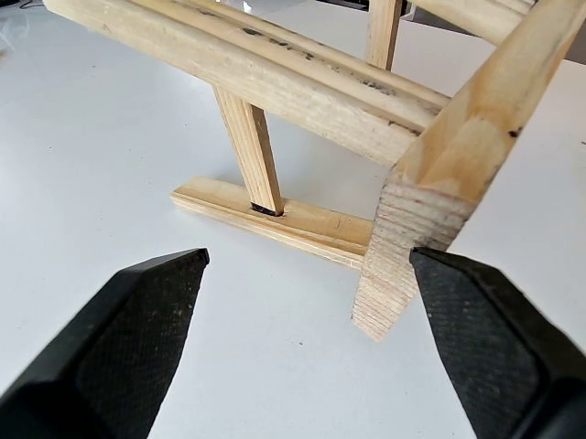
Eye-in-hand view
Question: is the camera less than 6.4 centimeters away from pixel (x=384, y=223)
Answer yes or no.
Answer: no

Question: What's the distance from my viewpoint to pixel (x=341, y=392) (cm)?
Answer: 18.1 centimeters

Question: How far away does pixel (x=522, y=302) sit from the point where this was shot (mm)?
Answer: 60 millimeters

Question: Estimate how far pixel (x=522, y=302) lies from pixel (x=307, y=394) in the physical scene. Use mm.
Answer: 155 millimeters

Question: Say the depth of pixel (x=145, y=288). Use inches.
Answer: 2.6 inches

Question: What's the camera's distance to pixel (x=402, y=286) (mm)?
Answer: 117 millimeters

